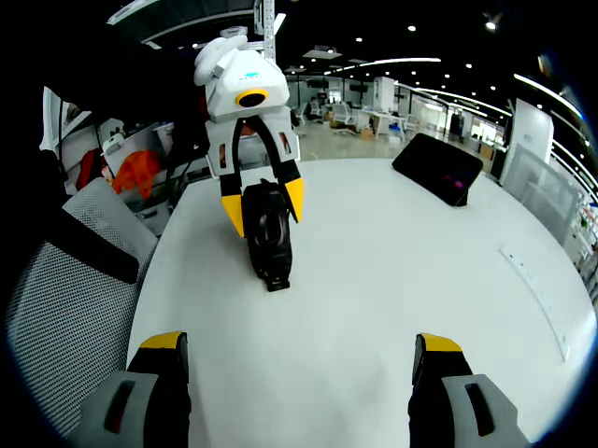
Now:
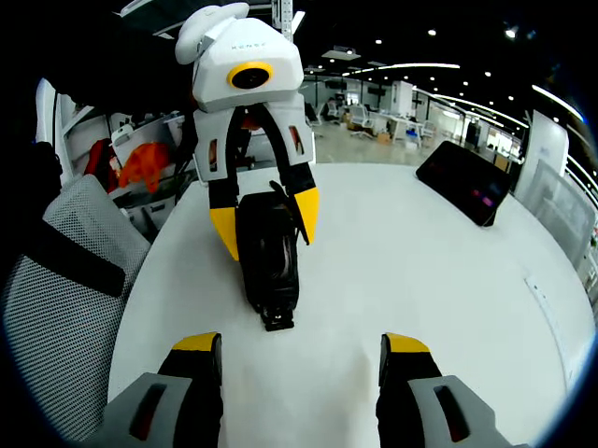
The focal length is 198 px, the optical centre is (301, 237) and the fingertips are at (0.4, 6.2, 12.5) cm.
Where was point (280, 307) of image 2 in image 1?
[277, 271]
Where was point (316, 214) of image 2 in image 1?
[302, 198]
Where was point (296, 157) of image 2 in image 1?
[285, 155]
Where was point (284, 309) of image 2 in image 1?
[281, 271]
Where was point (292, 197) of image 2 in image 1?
[283, 185]
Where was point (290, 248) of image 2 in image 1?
[284, 222]
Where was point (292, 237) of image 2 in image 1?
[286, 214]
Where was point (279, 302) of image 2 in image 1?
[277, 267]
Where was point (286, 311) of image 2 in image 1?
[282, 272]
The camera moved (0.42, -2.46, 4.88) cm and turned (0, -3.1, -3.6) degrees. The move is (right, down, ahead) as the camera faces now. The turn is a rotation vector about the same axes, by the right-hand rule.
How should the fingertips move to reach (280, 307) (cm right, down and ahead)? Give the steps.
Same point in image 1: (277, 271)
Lens distortion: too large to triangulate
Depth ≈ 15.6 cm
Right of the camera ≈ -1.7 cm
Down from the camera ≈ 5.8 cm
Offset = (right, down, depth) - fingertips = (-1.7, 5.8, 15.6) - (0.4, 6.2, 12.5) = (-2.1, -0.4, 3.1) cm
Is that point where the fingertips would close? no
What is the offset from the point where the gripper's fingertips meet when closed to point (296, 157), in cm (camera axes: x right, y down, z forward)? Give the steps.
Same point in image 1: (285, 155)
Lens distortion: small
Without the rotation = (285, 155) rotated by (0, 3.1, 3.6) degrees = (301, 155)
Disparity in x = 301 - 296 = 5 px, too small to triangulate
Depth ≈ 15.0 cm
Right of the camera ≈ -0.4 cm
Down from the camera ≈ -6.5 cm
Offset = (right, down, depth) - fingertips = (-0.4, -6.5, 15.0) - (0.4, 6.2, 12.5) = (-0.8, -12.7, 2.5) cm
Is that point where the fingertips would close? no
